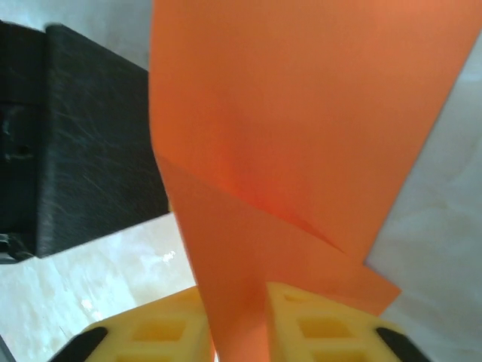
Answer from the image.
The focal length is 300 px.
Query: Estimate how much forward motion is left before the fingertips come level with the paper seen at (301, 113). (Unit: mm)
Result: about 25 millimeters
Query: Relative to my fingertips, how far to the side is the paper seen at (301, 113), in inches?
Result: 0.7 inches right
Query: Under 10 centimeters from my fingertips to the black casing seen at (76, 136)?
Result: yes
